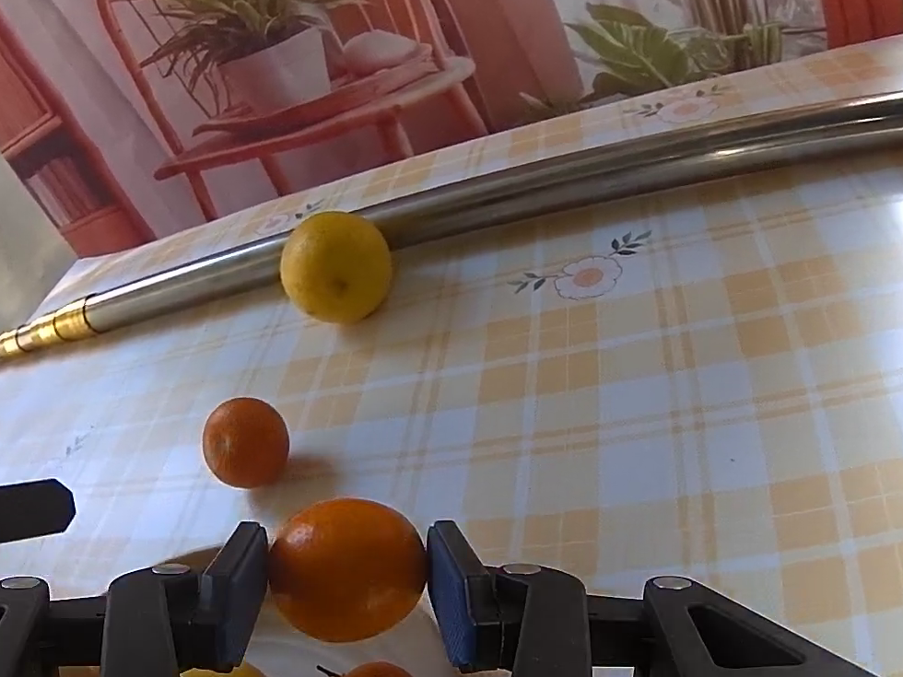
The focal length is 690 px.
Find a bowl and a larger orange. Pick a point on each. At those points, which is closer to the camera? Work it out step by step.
Bowl: pixel (416, 640), depth ~ 18.3 cm
Larger orange: pixel (347, 568), depth ~ 12.8 cm
Comparison: 12.8 < 18.3
Closer to the camera: larger orange
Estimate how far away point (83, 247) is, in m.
1.062
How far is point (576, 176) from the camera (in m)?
0.313
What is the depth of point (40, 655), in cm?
7.8
